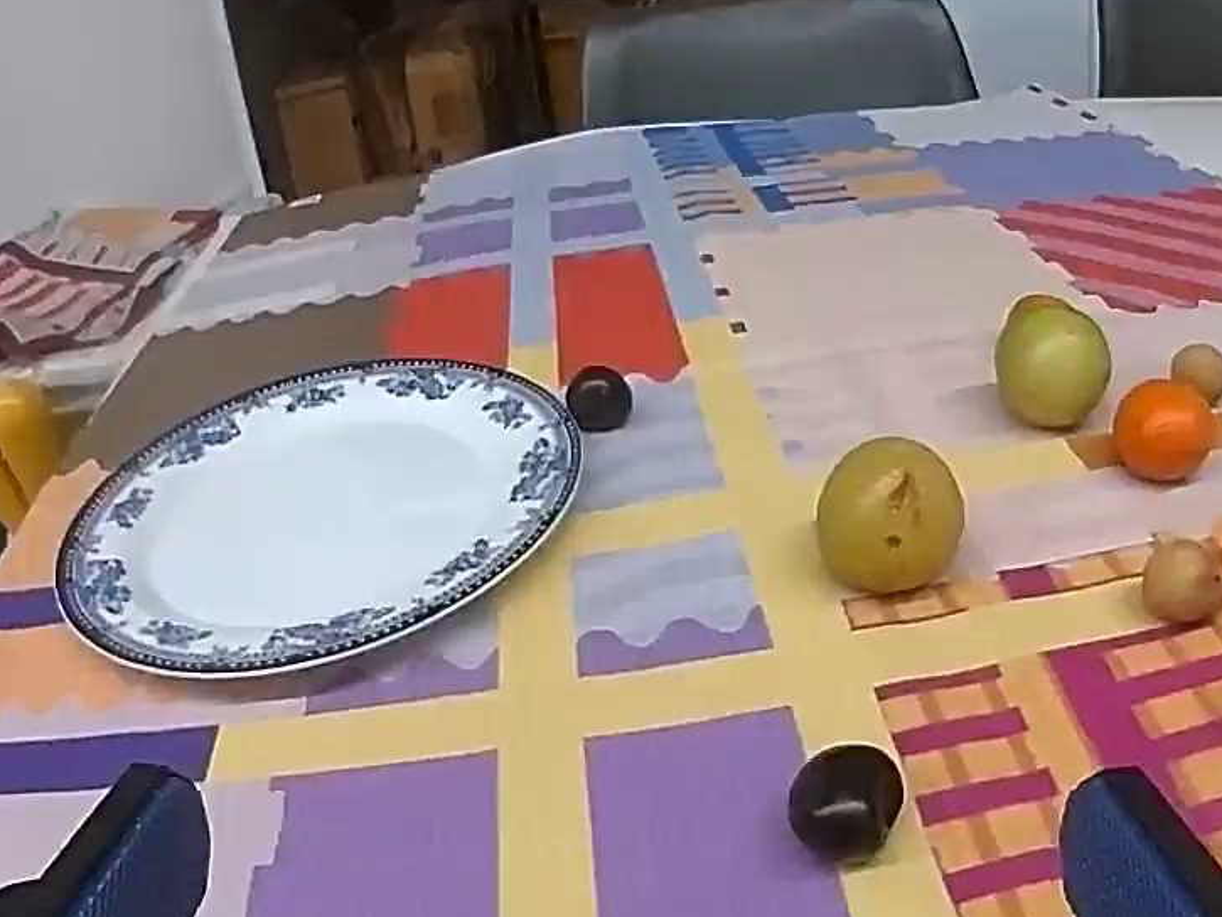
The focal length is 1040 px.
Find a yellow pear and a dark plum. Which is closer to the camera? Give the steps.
Yellow pear: pixel (892, 514), depth ~ 30.6 cm
Dark plum: pixel (846, 801), depth ~ 23.6 cm
Depths: 23.6 < 30.6
Closer: dark plum
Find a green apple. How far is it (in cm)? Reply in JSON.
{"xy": [1050, 363], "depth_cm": 37.7}
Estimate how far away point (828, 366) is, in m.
0.464
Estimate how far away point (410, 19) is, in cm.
140.9
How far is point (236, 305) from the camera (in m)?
0.634
